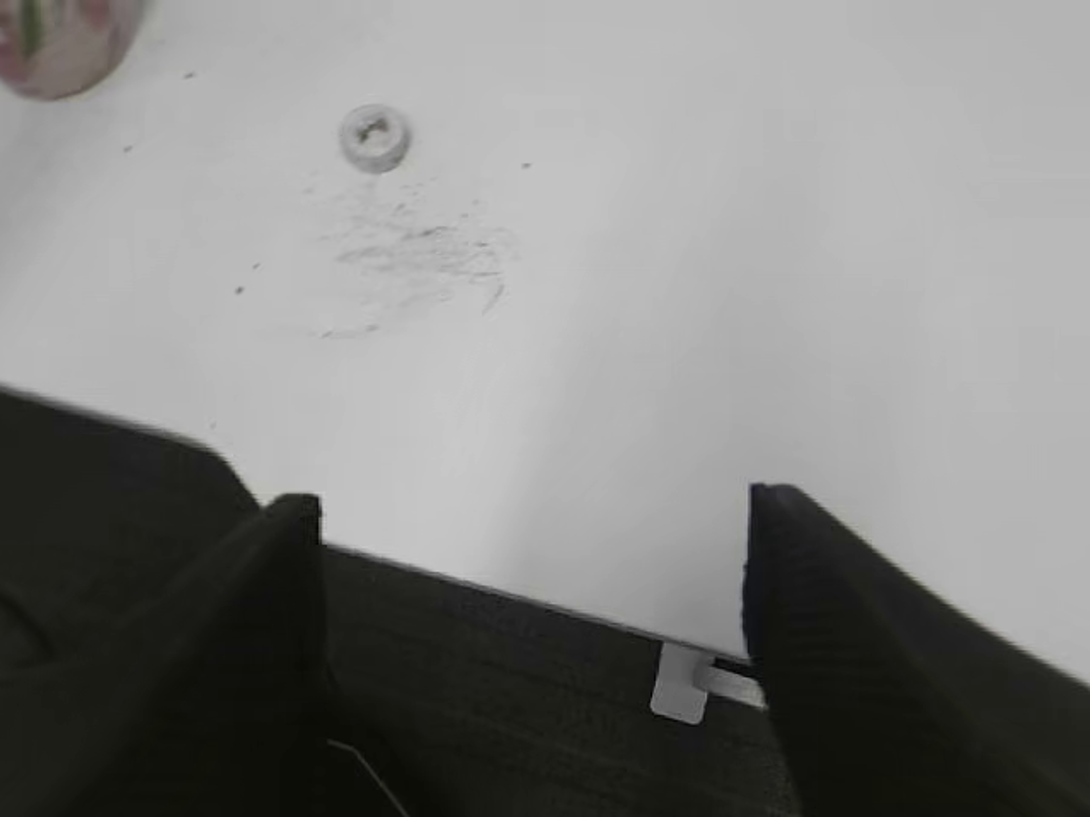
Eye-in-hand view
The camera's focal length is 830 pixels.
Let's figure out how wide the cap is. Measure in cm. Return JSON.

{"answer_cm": 3.1}

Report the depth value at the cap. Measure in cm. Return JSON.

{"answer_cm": 37.9}

